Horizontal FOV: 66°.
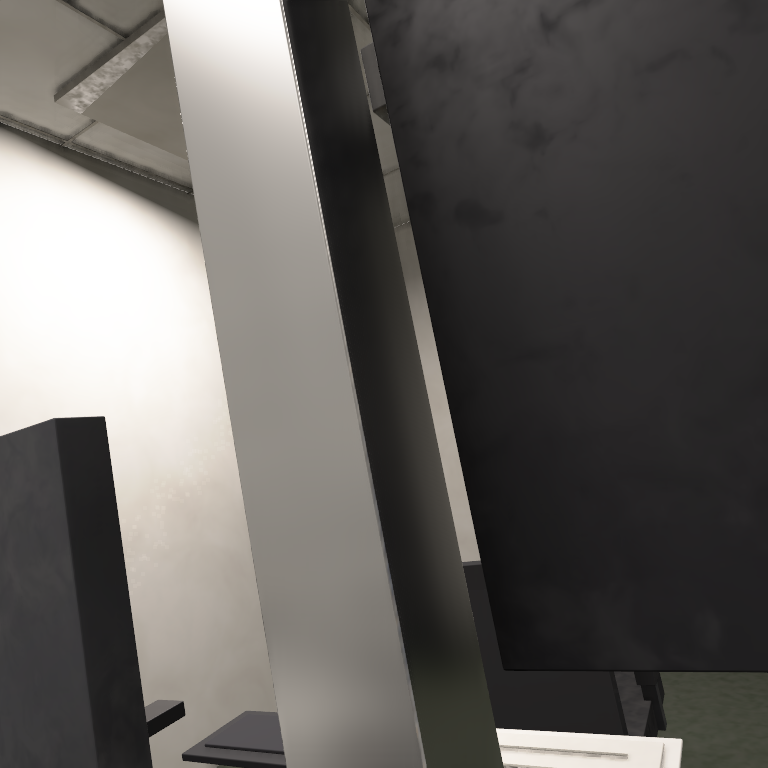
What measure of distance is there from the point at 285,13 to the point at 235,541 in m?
3.374

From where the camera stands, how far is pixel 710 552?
1.015 feet

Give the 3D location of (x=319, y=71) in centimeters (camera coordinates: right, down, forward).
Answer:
(-3.9, -18.9, 35.7)

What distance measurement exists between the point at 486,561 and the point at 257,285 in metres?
0.218

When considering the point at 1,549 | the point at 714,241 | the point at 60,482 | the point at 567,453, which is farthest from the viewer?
the point at 1,549

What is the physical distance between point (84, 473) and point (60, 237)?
282.5cm

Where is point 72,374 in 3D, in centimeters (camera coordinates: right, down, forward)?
(-146.6, -4.5, 278.4)

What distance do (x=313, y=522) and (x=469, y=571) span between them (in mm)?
1419

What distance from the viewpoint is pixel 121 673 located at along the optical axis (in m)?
0.511

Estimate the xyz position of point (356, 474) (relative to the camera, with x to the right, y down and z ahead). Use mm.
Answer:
(-14, 47, 307)

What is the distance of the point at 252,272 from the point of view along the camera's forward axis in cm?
34.4

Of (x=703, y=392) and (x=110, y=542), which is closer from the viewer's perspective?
(x=703, y=392)

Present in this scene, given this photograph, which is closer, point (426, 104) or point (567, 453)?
point (567, 453)

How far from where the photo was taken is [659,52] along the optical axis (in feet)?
1.063

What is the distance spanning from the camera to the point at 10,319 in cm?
259.2

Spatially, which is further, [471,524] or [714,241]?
[471,524]

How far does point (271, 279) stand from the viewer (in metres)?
0.337

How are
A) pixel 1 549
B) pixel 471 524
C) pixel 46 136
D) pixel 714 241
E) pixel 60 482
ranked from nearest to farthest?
pixel 714 241, pixel 60 482, pixel 1 549, pixel 46 136, pixel 471 524

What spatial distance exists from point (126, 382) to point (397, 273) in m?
2.957

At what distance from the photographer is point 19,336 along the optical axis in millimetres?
2609

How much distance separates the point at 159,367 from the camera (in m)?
3.232

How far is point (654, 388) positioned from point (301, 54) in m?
0.275

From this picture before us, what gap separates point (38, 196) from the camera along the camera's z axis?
284.1 centimetres
